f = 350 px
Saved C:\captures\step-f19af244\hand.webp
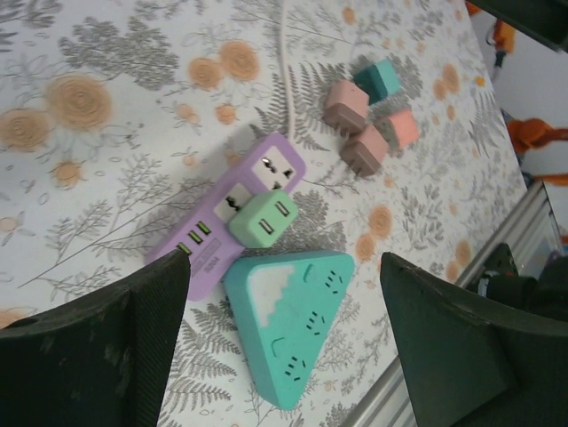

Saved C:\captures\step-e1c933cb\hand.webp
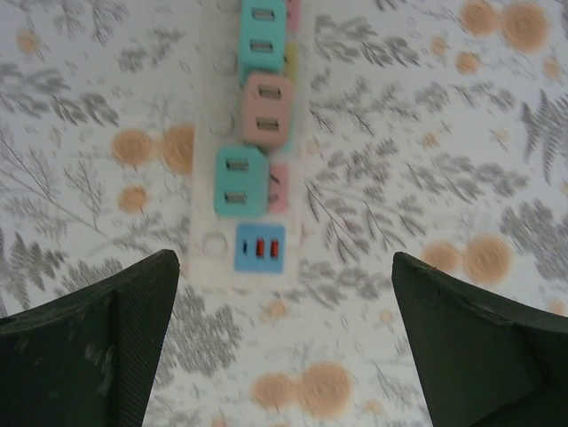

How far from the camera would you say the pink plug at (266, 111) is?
19.5 cm.
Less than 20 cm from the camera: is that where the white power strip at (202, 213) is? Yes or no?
No.
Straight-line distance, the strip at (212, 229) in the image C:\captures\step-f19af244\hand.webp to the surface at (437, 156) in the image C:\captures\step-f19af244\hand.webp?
36.7 cm.
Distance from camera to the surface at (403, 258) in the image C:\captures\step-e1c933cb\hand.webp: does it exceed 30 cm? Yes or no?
No.
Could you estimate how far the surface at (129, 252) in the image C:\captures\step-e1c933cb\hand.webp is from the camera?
26.6 cm.
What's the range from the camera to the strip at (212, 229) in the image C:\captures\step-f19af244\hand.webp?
27.0 cm.
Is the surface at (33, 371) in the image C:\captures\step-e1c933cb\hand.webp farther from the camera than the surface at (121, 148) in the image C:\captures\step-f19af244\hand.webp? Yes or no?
No.
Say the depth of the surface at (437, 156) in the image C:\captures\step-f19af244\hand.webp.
49.3 cm.
